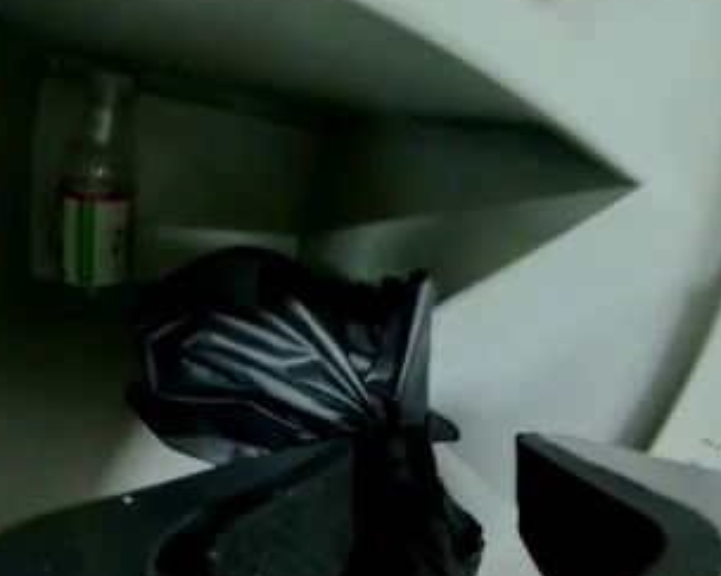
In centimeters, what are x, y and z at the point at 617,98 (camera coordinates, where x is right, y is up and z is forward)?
(12.0, 9.1, 12.9)

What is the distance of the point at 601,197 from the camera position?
0.132 metres

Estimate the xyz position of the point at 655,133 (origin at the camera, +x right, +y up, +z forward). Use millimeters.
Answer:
(127, 68, 115)

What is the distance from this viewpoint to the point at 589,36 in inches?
5.43

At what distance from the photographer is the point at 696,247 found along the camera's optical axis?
10.5cm

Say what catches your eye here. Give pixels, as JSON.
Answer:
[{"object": "umbrella", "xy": [269, 359]}]

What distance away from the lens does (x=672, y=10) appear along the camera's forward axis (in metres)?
0.098

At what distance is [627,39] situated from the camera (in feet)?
0.395

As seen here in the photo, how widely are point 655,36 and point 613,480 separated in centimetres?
18.6

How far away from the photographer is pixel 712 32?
8.5cm

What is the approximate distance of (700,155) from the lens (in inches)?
3.92

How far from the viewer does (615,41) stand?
126mm
